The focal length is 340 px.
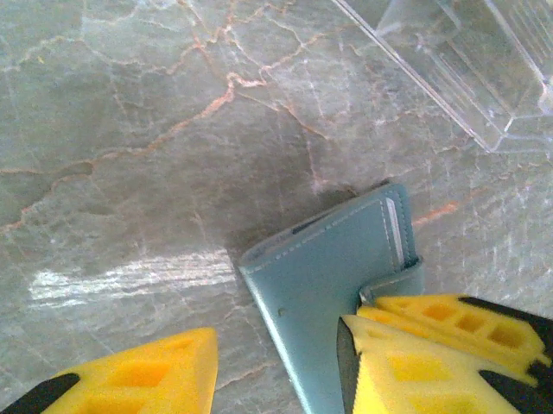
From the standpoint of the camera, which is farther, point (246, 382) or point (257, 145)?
point (246, 382)

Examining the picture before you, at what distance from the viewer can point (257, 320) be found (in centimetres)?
15.1

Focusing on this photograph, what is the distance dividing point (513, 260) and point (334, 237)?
15.4 centimetres

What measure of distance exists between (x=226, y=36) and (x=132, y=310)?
104 mm

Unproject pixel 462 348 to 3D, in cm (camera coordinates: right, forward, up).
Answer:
(6.4, 11.3, -4.7)

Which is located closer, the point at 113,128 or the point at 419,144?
the point at 113,128

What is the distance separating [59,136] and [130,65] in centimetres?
3.1

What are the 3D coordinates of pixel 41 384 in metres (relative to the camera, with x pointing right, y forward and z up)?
(-0.043, 0.063, -0.033)

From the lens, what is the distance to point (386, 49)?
0.138 meters

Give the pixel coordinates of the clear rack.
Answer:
(458, 60)

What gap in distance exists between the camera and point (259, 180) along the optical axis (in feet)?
0.434

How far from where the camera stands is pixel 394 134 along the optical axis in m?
0.152

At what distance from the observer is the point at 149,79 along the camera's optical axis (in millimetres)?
108

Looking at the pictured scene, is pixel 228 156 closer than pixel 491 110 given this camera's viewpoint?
Yes

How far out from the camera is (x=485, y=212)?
19.3 centimetres

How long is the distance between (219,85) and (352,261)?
0.294 ft

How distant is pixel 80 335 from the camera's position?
121 millimetres

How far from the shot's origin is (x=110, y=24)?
0.100 meters
